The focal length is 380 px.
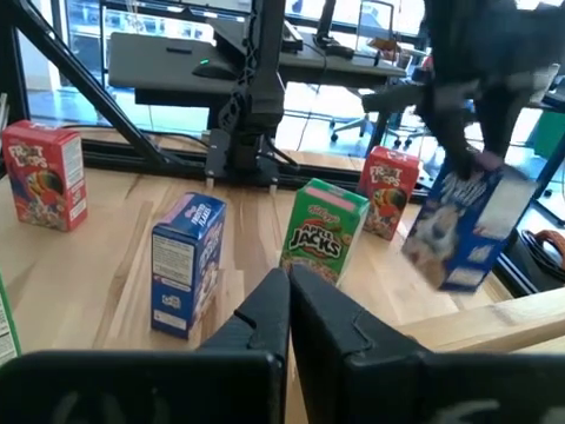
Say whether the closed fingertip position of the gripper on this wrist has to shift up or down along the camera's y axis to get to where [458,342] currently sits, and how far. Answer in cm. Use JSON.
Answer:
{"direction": "down", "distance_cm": 4.7}

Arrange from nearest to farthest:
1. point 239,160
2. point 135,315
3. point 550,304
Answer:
point 550,304, point 135,315, point 239,160

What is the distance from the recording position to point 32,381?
0.111 feet

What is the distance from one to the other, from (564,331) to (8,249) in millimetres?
512

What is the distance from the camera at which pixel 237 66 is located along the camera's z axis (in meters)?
1.053

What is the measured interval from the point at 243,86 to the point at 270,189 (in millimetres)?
172

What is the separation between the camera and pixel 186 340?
36.2cm

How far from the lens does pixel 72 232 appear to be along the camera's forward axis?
1.517 ft

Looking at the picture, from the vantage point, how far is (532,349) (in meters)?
0.203

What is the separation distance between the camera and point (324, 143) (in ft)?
10.782

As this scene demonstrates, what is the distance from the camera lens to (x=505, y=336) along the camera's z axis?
0.687 ft

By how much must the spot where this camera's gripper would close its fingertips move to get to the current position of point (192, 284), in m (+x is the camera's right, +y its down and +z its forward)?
(-0.080, 0.044, 0.215)

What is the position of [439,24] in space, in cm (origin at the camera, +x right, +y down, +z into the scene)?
(12.3, -14.9, 31.1)

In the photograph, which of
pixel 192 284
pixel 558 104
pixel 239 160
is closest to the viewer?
pixel 192 284

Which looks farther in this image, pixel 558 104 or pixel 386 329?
pixel 558 104

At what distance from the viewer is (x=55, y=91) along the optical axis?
3230mm

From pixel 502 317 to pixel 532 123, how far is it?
4.324 metres

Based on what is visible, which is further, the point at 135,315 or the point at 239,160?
the point at 239,160

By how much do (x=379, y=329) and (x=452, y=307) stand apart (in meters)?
0.469

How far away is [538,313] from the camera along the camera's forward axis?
9.04 inches

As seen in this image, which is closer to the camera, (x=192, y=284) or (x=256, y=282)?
(x=192, y=284)

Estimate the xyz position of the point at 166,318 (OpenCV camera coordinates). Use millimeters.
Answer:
(-110, 100, 352)

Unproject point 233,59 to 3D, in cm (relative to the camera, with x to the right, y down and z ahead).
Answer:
(-14.4, -44.2, 109.9)

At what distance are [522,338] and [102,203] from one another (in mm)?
504

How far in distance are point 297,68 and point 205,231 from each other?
0.774 m

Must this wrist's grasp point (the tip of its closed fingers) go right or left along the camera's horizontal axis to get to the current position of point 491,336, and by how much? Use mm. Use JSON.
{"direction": "right", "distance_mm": 106}

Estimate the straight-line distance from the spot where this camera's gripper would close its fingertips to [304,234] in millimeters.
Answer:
319
